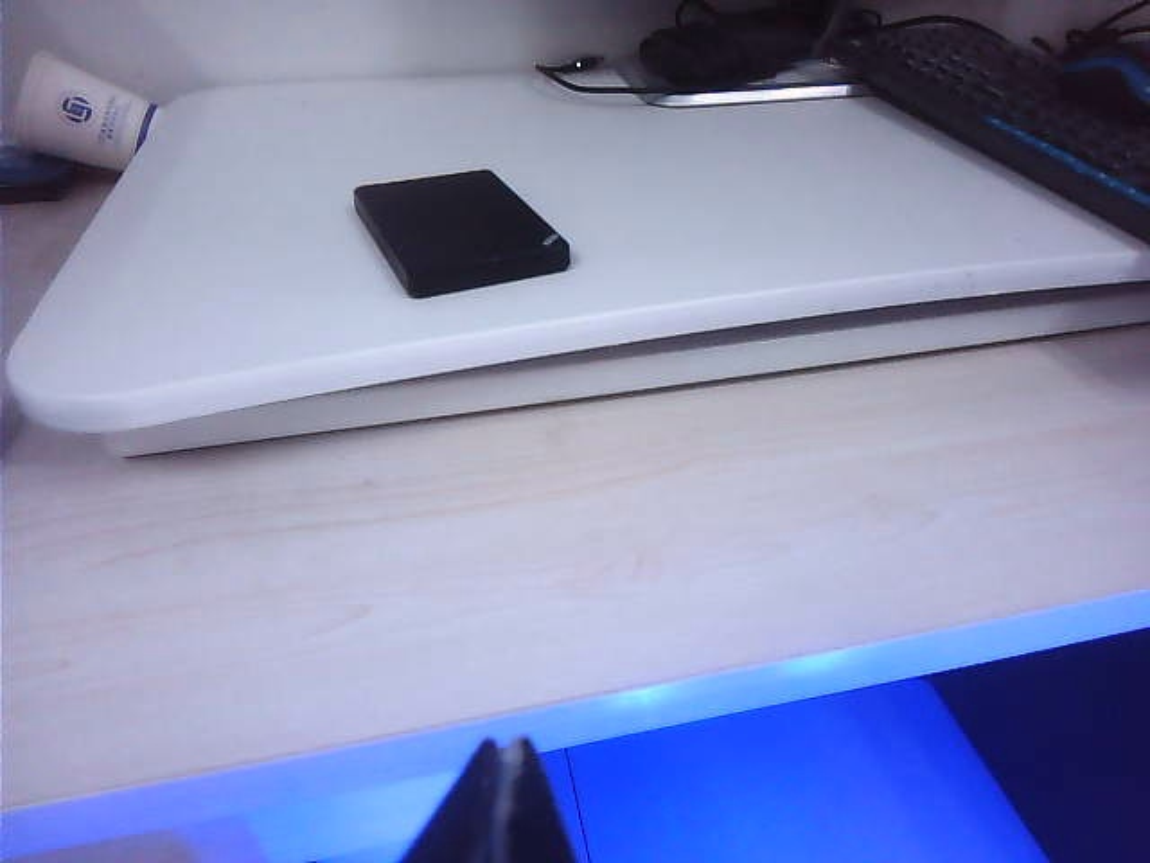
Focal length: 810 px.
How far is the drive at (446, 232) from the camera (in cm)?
40.0
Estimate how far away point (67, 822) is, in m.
0.245
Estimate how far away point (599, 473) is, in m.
0.362
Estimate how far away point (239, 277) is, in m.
0.387
